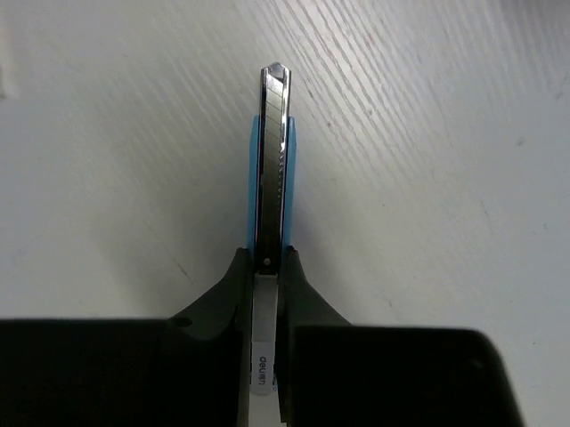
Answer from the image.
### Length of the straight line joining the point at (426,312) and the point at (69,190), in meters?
0.172 meters

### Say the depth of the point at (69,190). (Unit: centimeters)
15.1 centimeters

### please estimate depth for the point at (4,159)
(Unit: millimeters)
148 millimeters

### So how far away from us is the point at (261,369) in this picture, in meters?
0.153 meters

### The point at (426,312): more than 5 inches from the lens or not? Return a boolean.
True

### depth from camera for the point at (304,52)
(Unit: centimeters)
13.6 centimeters

